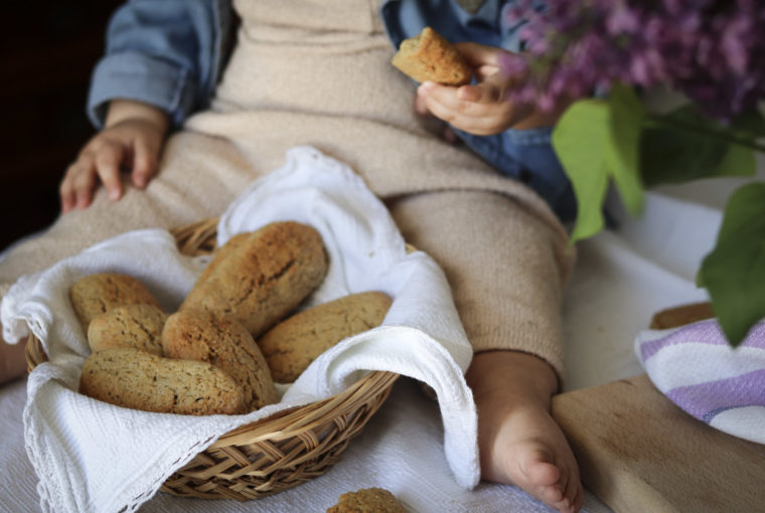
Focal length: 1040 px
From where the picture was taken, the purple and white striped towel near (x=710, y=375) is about 63.3 cm away.
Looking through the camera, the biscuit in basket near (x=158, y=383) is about 58.6 cm away.
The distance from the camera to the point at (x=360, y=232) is 74.5 cm.
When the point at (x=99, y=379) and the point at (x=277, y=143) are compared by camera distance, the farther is the point at (x=277, y=143).
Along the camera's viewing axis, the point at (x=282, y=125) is 84.9 cm out.
